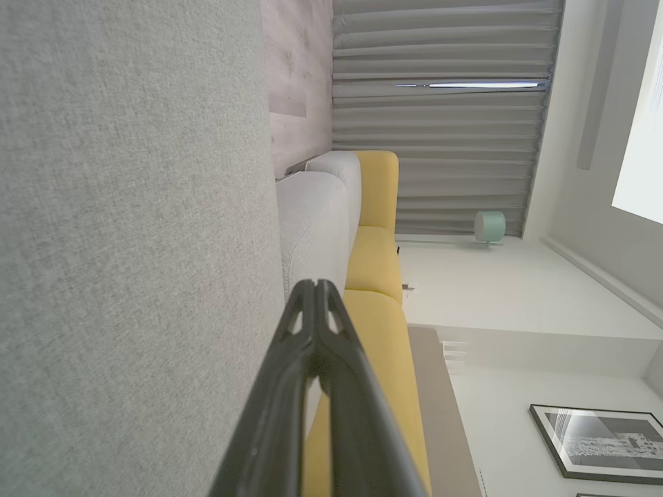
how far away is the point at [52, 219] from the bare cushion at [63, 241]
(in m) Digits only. 0.01
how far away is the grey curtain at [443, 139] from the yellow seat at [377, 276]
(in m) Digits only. 2.16
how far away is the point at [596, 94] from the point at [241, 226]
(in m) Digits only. 3.80
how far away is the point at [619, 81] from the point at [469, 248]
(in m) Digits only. 1.72
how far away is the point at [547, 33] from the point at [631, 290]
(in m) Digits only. 2.33
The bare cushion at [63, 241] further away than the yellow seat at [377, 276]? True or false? false
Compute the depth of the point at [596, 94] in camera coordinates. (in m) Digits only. 2.97
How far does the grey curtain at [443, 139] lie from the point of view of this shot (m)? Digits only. 3.46
